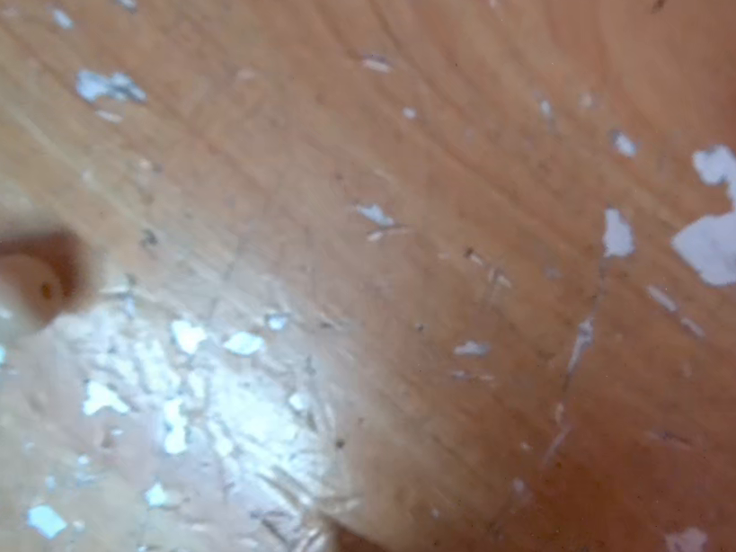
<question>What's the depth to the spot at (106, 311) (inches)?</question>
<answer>It's 3.7 inches away.</answer>
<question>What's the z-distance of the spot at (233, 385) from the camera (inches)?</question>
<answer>That's 3.7 inches.</answer>
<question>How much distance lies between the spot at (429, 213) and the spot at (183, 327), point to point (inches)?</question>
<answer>Estimated: 1.5 inches.</answer>
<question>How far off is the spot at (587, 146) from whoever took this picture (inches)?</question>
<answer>Around 3.0 inches.</answer>
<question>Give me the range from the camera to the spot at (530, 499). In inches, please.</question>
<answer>Approximately 3.4 inches.</answer>
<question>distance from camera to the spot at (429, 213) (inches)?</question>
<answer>3.2 inches or so.</answer>
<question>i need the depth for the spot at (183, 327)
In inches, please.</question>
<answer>Its depth is about 3.6 inches.</answer>
